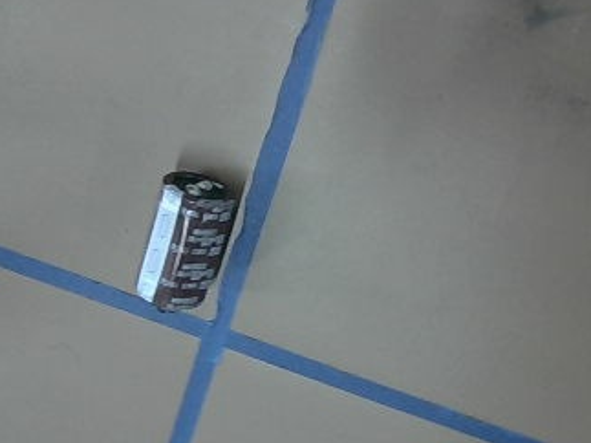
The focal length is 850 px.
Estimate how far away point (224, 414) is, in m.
0.401
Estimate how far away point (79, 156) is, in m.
0.360
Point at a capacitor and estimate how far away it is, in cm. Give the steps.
Position in the image: (196, 204)
Opposite edges: (171, 311), (204, 176)
Size in pixels = √((204 − 171)² + (311 − 176)²) = 139 px
True size ≈ 5.7 cm
Distance = focal length × true size / size in pixels = 850 × 5.7 / 139 = 34.9 cm
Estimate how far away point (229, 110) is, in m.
0.348
